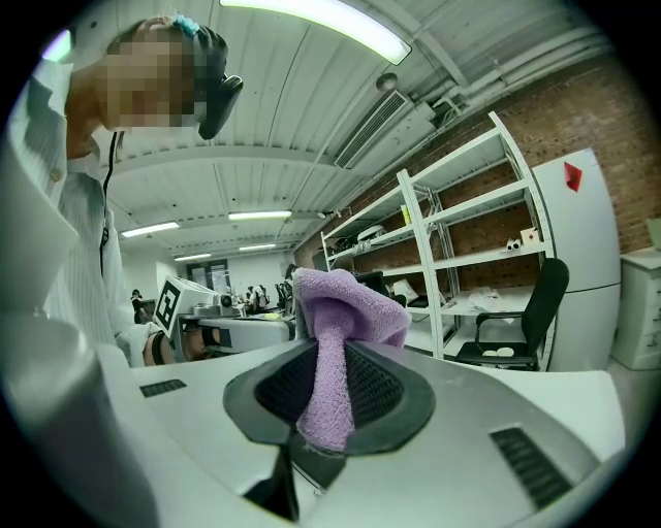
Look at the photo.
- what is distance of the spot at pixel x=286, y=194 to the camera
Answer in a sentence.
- The camera is separated from the spot at pixel x=286, y=194 by 306.7 cm.
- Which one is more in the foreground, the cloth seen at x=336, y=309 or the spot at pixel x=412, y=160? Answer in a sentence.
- Of the cloth seen at x=336, y=309 and the spot at pixel x=412, y=160, nearest the camera position is the cloth seen at x=336, y=309.
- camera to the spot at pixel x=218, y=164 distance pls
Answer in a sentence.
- The camera sees the spot at pixel x=218, y=164 at a depth of 173.7 cm.
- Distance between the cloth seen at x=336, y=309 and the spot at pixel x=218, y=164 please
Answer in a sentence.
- The segment joining the cloth seen at x=336, y=309 and the spot at pixel x=218, y=164 has a length of 272.6 cm.
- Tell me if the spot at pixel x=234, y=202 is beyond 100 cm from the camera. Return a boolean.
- true
